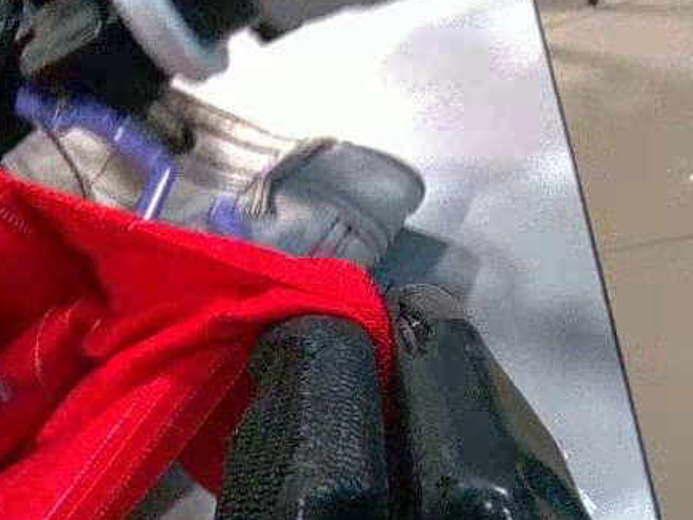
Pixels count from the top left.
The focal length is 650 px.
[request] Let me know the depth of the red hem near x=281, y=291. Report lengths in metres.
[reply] The distance from the camera to the red hem near x=281, y=291 is 0.086 meters.
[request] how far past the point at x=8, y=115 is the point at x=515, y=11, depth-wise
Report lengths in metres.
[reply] Along the optical axis, the point at x=515, y=11 is offset behind the point at x=8, y=115 by 0.108 meters.
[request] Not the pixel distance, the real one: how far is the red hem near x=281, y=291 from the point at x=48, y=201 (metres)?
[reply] The red hem near x=281, y=291 and the point at x=48, y=201 sit about 0.056 meters from each other.
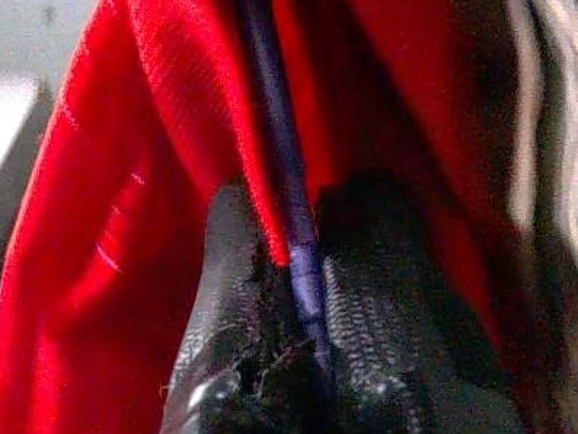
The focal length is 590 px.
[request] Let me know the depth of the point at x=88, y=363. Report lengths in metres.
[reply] The distance from the camera to the point at x=88, y=363 is 0.116 meters.
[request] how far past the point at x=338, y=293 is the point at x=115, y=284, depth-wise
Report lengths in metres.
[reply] Along the optical axis, the point at x=115, y=284 is offset behind the point at x=338, y=293 by 0.047 meters.
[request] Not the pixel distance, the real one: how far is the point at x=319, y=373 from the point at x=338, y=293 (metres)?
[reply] The point at x=319, y=373 and the point at x=338, y=293 sit about 0.009 meters from each other.
